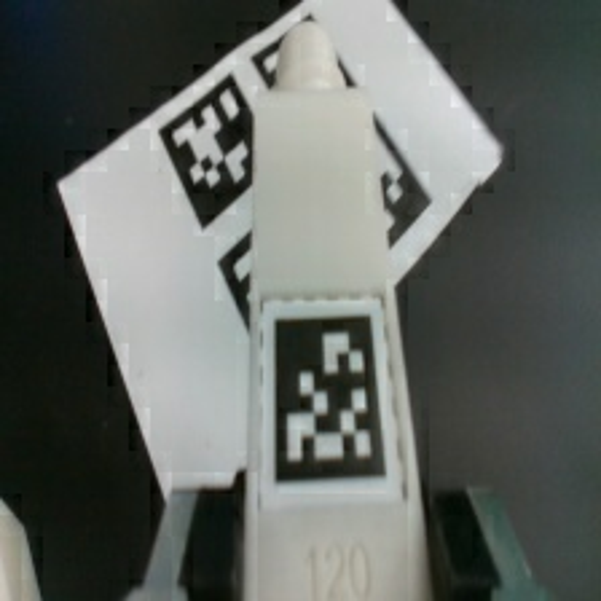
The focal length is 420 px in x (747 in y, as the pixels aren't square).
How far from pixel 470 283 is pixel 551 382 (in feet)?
0.149

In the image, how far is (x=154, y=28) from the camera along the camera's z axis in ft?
0.887

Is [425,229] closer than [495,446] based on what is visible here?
No

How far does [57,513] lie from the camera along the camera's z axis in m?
0.172

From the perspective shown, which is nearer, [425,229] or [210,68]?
[425,229]

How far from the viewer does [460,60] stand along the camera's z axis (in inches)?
10.97

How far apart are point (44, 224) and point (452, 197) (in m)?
0.217

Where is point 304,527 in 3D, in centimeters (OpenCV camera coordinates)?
(0.0, 2.3, 7.6)

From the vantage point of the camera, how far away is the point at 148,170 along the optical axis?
232 millimetres

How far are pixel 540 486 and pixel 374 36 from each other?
18.1 cm

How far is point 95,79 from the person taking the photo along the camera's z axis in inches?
9.94

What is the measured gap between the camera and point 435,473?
18.7 cm

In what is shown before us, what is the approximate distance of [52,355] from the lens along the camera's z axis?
194mm

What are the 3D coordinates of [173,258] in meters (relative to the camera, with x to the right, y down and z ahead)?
(-0.067, -0.010, 0.214)

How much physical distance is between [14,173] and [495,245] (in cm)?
25.9

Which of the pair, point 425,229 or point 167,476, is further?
point 425,229

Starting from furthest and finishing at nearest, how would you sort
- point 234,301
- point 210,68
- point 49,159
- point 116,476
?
point 210,68 → point 49,159 → point 234,301 → point 116,476

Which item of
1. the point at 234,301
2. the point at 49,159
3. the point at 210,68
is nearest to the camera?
the point at 234,301

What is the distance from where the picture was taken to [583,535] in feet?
0.600

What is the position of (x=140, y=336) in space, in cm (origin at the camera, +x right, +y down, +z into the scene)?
(-7.7, 1.1, 19.9)

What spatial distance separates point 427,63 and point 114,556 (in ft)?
0.778

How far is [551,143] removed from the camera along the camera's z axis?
0.259 meters

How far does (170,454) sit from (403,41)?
20.7cm
